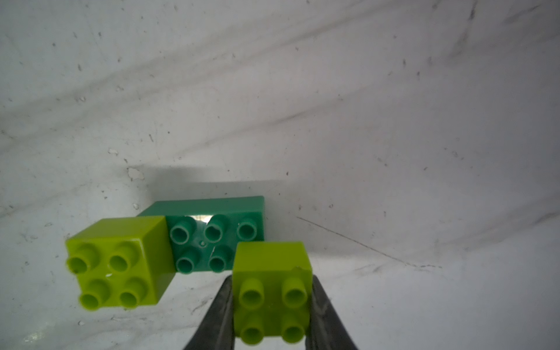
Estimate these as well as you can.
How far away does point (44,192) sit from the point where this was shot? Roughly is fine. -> 4 in.
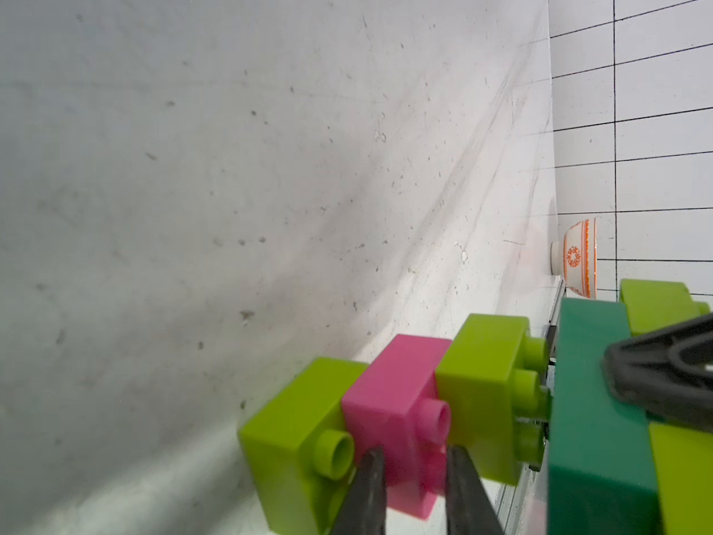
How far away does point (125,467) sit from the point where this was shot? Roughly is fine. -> 3 in.
